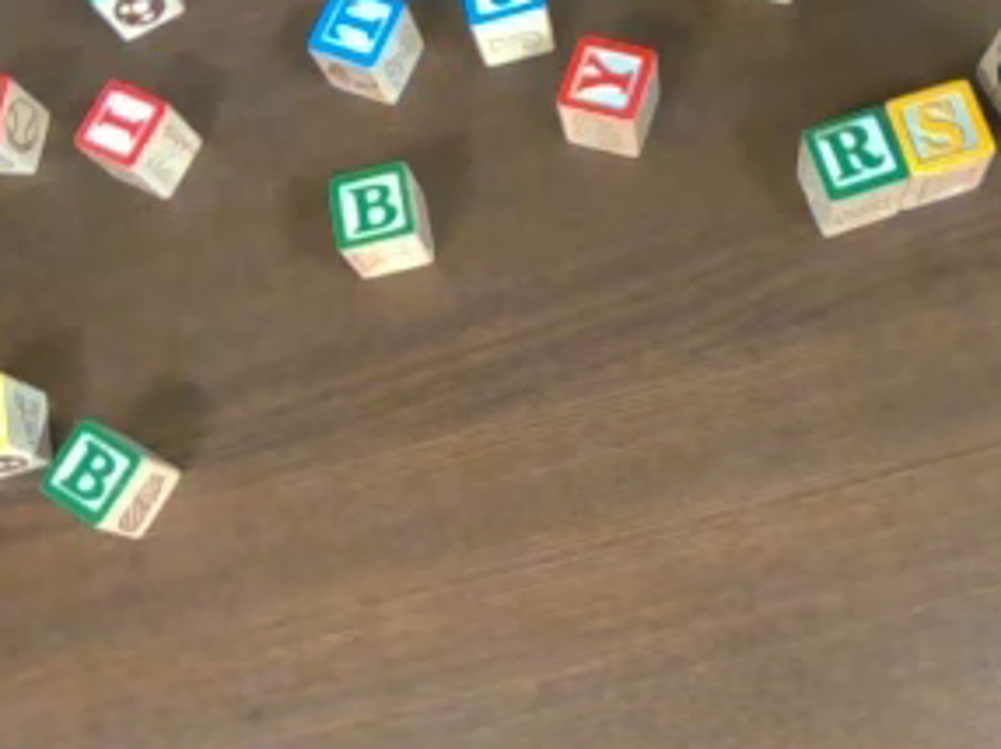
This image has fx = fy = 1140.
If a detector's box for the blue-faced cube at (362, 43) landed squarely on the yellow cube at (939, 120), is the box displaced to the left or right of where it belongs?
Right.

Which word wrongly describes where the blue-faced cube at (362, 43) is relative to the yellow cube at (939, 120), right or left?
Right.

